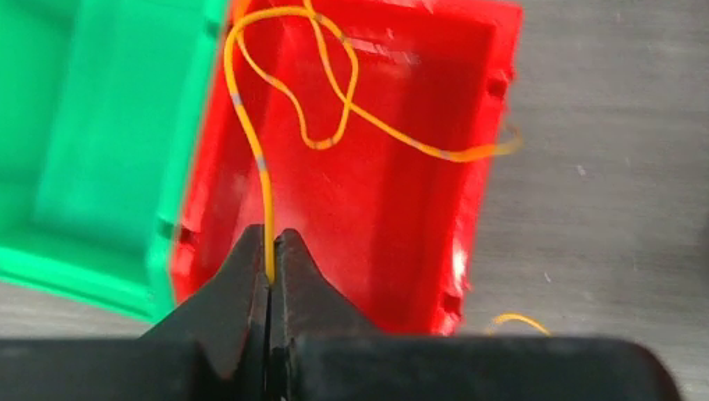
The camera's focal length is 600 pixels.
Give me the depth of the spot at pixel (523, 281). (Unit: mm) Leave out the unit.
327
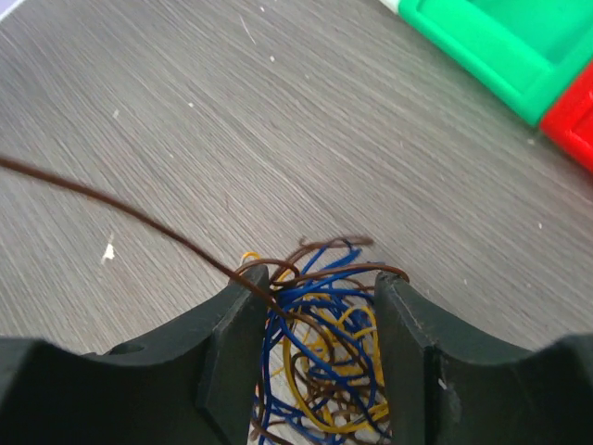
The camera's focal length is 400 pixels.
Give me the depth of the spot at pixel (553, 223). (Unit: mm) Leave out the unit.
213
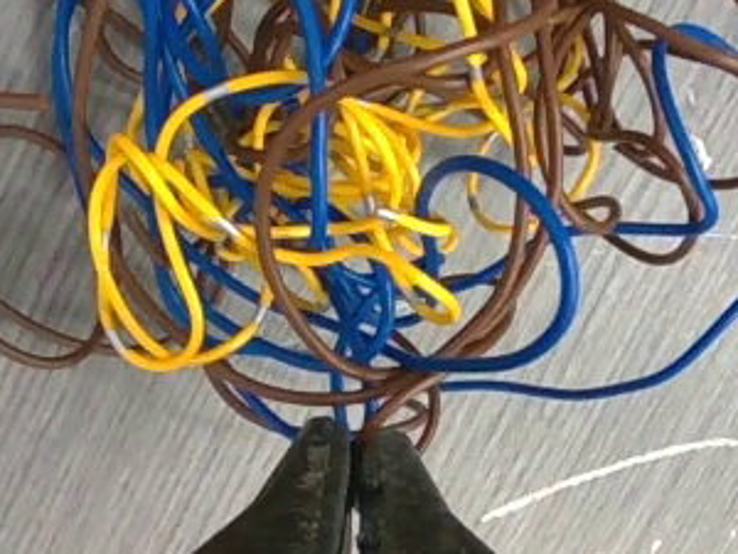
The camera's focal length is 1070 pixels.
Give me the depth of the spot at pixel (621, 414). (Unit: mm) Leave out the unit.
233
